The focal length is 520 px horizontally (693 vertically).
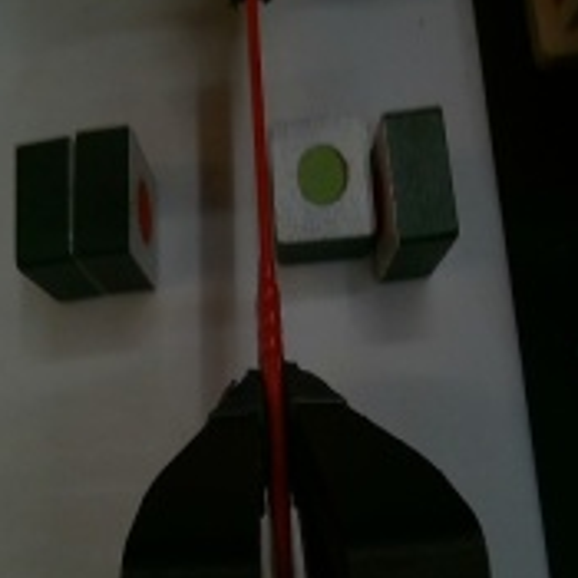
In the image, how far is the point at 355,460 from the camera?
0.090 m

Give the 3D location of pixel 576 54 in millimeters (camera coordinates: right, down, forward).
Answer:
(130, -79, 248)

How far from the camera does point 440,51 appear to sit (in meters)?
0.258

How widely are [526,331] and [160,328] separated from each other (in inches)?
6.19

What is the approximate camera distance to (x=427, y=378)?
8.68 inches

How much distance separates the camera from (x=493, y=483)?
21.1 centimetres

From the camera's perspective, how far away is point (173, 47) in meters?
0.259

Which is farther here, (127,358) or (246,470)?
(127,358)

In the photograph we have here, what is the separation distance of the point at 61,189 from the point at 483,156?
0.184 m

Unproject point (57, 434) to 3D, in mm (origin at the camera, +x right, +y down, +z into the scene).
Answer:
(-100, 47, 214)

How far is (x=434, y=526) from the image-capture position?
7.4 centimetres

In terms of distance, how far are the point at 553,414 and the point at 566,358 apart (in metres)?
0.019

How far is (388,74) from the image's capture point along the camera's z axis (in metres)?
0.255

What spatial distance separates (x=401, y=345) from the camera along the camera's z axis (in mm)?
224

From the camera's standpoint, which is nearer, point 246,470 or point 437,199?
point 246,470

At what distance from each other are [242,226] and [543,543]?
15.8 centimetres

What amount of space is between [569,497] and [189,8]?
0.789 ft

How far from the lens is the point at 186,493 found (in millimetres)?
82

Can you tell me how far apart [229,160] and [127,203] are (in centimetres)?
6.4

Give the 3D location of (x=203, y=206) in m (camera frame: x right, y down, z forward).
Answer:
(-0.040, -0.028, 0.239)
